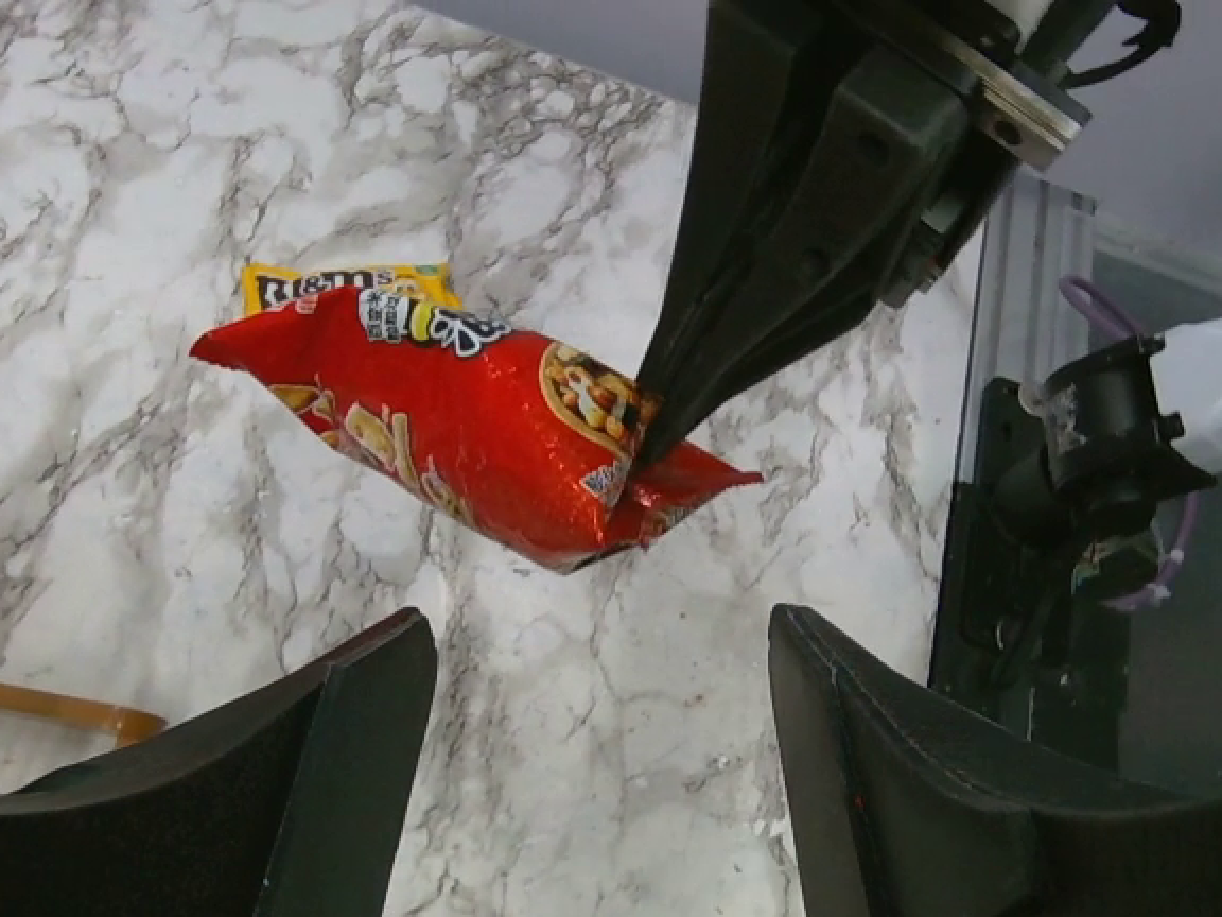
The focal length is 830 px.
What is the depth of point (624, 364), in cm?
53.7
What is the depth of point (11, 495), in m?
0.433
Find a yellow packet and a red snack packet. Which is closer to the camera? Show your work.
Yellow packet: pixel (266, 285), depth ≈ 48.5 cm
Red snack packet: pixel (493, 419), depth ≈ 18.9 cm
Compare the depths: 18.9 < 48.5
Closer to the camera: red snack packet
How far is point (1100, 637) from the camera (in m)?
0.525
